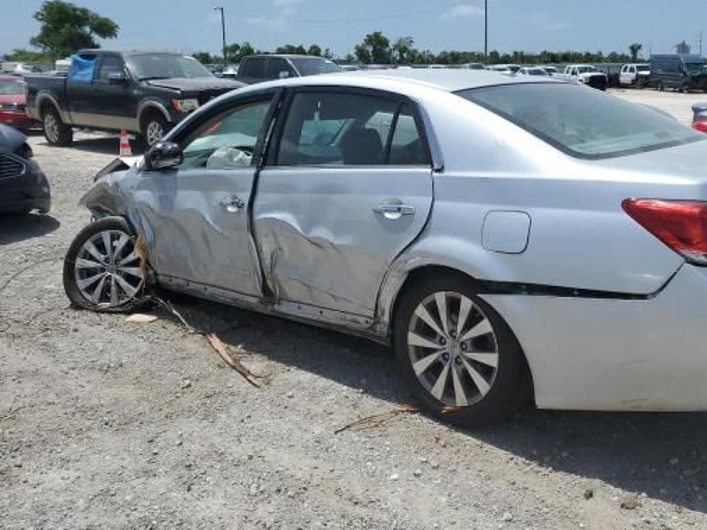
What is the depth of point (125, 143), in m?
11.02
